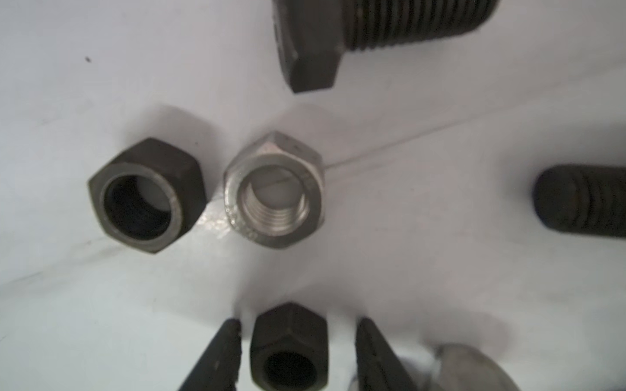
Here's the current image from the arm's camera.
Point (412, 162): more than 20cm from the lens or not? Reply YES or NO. NO
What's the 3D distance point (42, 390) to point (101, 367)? About 3.0cm
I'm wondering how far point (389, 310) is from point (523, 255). About 4.1cm
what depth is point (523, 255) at About 8.8cm
